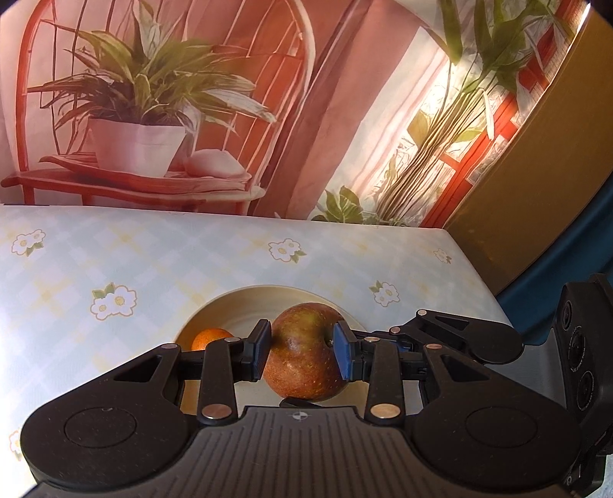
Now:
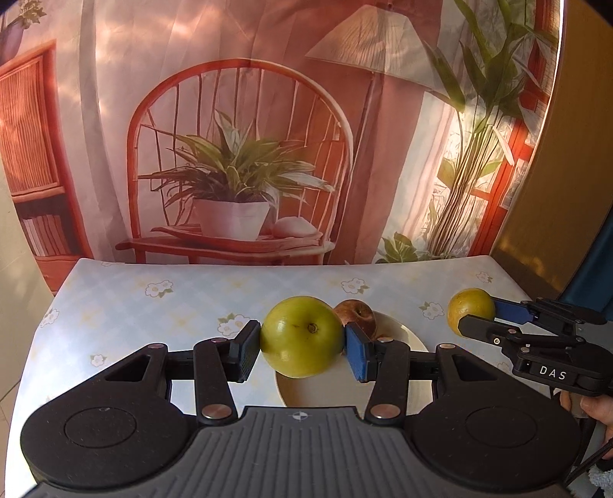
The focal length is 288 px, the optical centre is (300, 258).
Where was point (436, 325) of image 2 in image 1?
[391, 314]
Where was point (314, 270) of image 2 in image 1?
[233, 223]
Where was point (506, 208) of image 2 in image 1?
[472, 183]
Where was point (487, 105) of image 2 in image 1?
[485, 67]
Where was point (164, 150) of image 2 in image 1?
[61, 52]
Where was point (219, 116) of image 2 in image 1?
[139, 6]
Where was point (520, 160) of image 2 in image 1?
[500, 136]
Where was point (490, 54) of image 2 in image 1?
[503, 16]
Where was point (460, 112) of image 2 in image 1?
[453, 63]
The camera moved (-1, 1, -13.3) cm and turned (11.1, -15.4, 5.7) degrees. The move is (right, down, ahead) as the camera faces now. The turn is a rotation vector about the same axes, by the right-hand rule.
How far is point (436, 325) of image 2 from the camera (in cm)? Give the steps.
In image 1: (391, 314)
Lens distortion: too large to triangulate
Estimated depth ≈ 40.2 cm
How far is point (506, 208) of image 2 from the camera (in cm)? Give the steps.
In image 1: (472, 183)
Lens distortion: too large to triangulate
Estimated depth ≈ 62.6 cm
